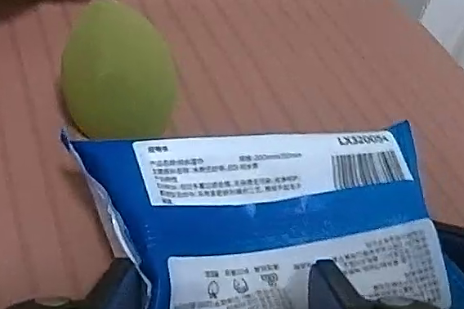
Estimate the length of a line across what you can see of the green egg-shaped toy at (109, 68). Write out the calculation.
Actual size ≈ 4.1 cm
Endpoints: (61, 67), (177, 70)
Size in pixels = √((177 − 61)² + (70 − 67)²) = 116 px
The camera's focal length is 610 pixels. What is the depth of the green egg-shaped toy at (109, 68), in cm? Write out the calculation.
Distance = focal length × actual size ÷ size in pixels = 610 × 4.1 ÷ 116 = 21.6 cm
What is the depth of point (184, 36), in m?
0.276
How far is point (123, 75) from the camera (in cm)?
20.4
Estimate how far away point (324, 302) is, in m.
0.127
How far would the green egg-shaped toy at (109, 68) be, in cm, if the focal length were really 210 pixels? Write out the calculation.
Distance = focal length × actual size ÷ size in pixels = 210 × 4.1 ÷ 116 = 7.4 cm
